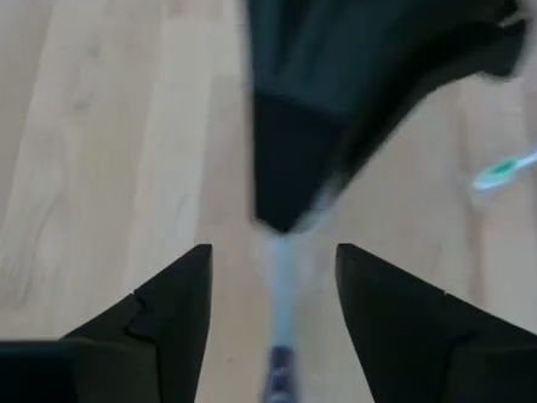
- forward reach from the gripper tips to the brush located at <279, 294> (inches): 5.0
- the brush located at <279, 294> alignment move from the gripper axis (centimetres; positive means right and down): [+1.9, +10.1]
